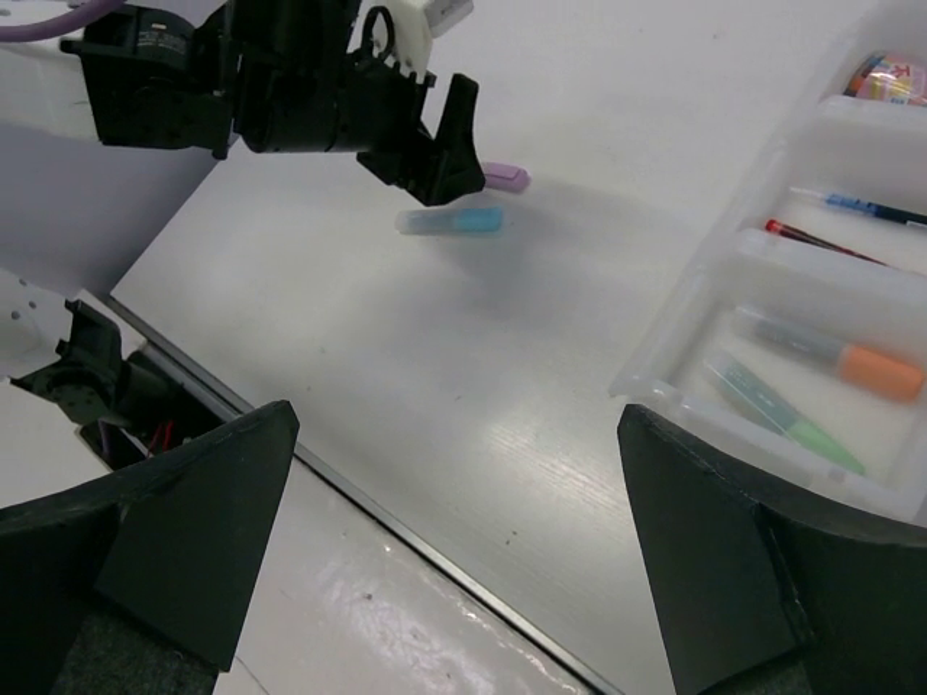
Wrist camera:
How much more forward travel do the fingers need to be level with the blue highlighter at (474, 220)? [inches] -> Roughly 14.4 inches.
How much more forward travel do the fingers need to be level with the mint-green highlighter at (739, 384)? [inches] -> Roughly 6.0 inches.
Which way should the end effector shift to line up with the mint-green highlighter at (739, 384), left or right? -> right
